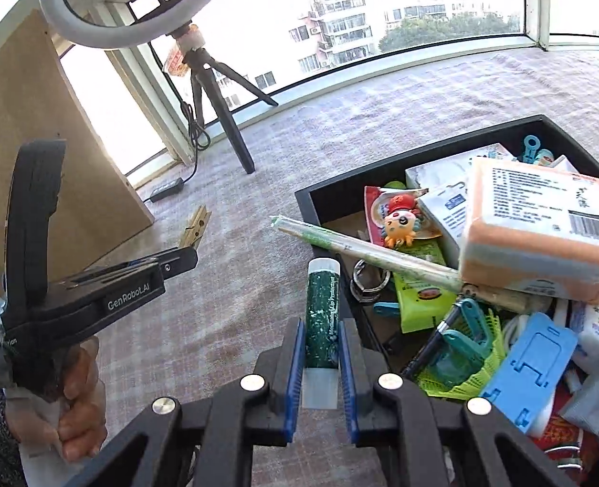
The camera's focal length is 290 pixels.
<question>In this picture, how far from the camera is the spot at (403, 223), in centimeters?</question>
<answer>Close to 20.6 cm.</answer>
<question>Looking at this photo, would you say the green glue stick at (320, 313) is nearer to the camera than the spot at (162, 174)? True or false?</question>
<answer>true</answer>
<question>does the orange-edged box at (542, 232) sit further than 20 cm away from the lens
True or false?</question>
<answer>false</answer>
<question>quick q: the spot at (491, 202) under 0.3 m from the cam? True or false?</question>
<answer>true</answer>
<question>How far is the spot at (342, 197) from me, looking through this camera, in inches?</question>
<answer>Maybe 10.9 in.</answer>
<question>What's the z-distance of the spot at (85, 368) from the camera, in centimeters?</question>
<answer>12.4 cm, roughly.</answer>
